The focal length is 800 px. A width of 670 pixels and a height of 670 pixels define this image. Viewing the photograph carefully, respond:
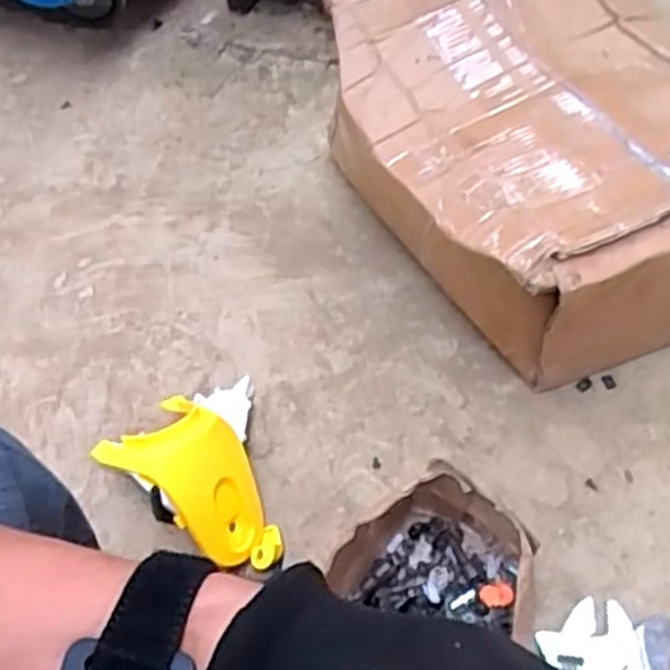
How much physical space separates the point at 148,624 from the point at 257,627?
3.1cm

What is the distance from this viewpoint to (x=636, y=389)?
2.837 feet

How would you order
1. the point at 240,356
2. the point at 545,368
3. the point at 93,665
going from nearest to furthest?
the point at 93,665 → the point at 545,368 → the point at 240,356

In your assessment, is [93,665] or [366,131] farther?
[366,131]

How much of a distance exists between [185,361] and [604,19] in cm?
61.1

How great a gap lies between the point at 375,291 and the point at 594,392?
26.8 cm

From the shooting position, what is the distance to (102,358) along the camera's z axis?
0.90 meters

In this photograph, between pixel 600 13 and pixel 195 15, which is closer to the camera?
pixel 600 13

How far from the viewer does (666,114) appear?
0.81m

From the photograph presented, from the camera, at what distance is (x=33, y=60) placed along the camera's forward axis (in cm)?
119.2

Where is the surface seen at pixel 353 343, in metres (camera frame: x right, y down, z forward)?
(0.021, 0.009, 0.906)

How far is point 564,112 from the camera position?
2.610 feet

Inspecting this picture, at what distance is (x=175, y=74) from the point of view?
3.824 feet

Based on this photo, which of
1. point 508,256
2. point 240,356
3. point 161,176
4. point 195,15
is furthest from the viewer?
point 195,15

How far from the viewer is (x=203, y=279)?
0.96 m

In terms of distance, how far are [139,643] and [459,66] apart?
0.75 m

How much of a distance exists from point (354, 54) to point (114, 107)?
43.9cm

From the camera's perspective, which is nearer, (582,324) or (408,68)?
(582,324)

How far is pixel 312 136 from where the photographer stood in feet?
3.56

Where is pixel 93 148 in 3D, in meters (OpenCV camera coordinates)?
(-0.330, -0.256, 1.089)

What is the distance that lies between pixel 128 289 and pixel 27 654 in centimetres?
76.9

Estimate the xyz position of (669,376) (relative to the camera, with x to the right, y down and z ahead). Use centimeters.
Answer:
(36.1, 4.4, 86.7)

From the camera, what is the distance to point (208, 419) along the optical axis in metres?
0.77
